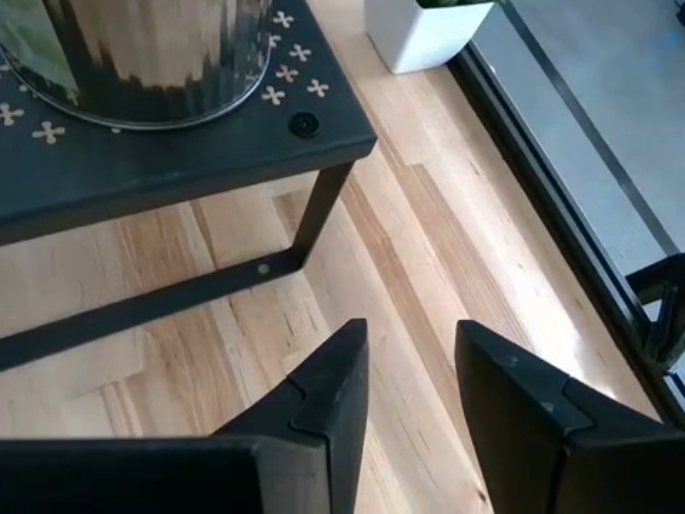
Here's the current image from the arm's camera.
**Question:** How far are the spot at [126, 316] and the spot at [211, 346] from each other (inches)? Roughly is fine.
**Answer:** 2 inches.

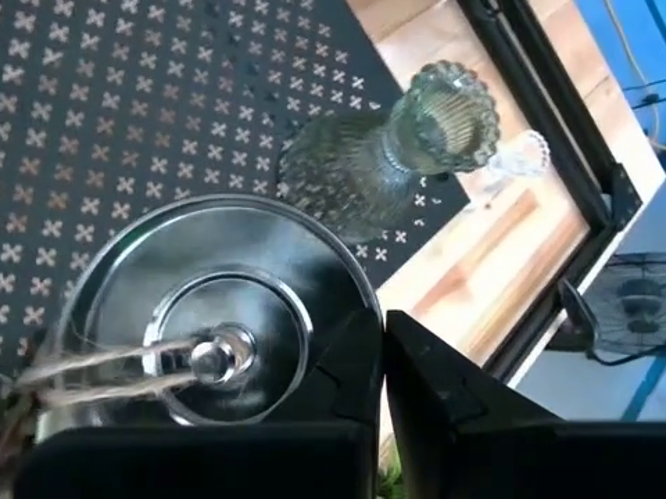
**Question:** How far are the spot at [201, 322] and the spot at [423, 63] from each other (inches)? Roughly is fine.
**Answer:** 16 inches.

